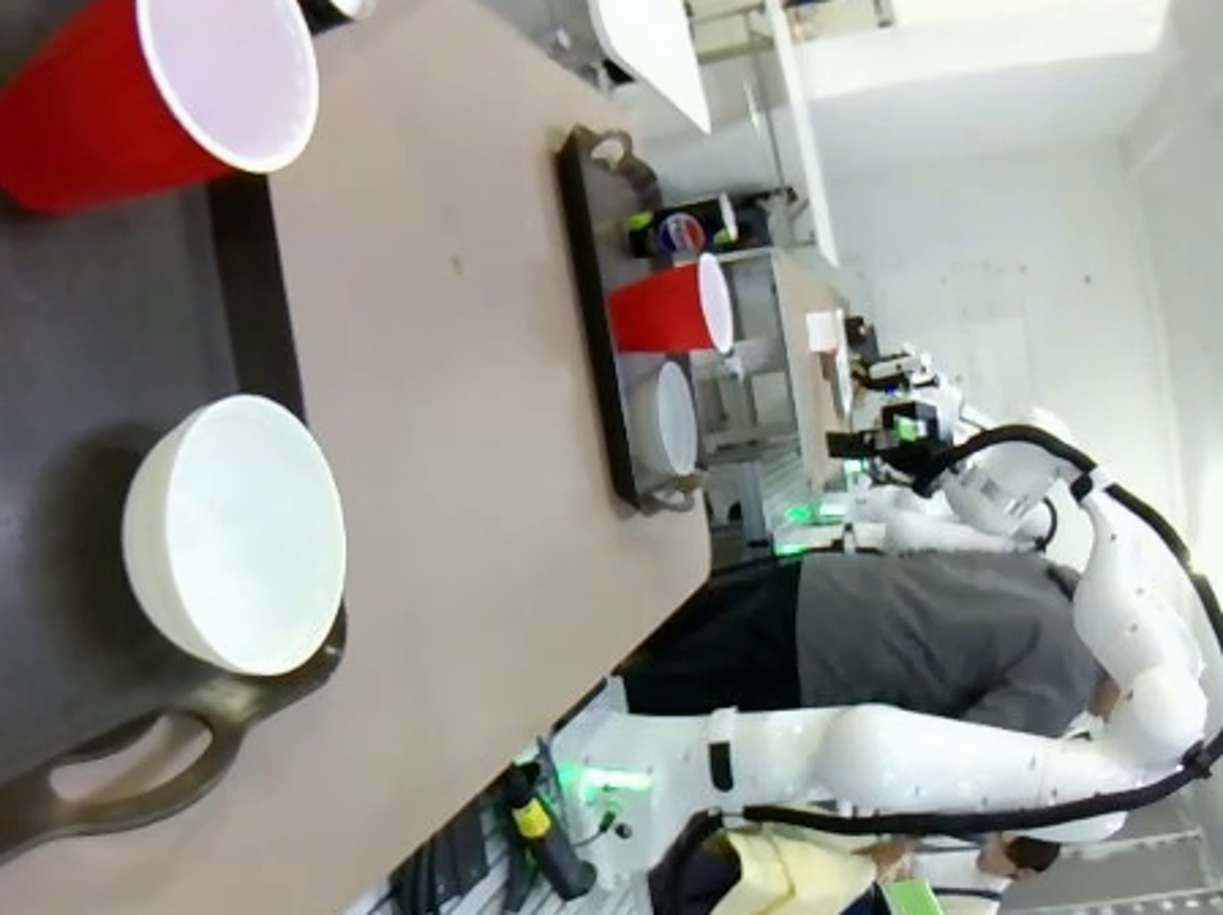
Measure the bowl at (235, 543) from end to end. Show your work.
True size ~ 10.7 cm
Edge pixels: (234, 396), (234, 671)
Size in pixels = 671 - 396 = 275 px
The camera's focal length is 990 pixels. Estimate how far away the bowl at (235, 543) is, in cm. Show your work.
Depth = focal length * true size / size in pixels = 990 * 10.7 / 275 = 38.5 cm
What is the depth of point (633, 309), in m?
0.915
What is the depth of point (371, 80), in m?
0.599
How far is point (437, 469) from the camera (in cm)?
64.3
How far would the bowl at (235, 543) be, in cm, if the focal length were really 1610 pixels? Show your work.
Depth = focal length * true size / size in pixels = 1610 * 10.7 / 275 = 62.6 cm
